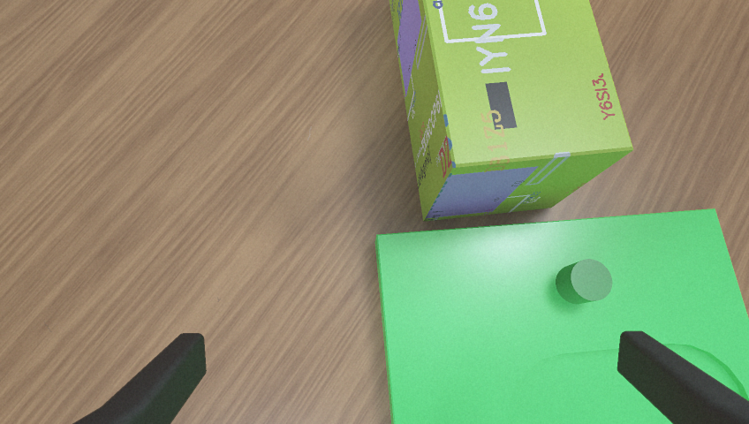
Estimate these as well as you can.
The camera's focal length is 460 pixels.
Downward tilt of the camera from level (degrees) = 74
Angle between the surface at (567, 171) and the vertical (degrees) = 0
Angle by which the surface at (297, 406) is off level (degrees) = 0
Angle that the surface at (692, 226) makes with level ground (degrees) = 0
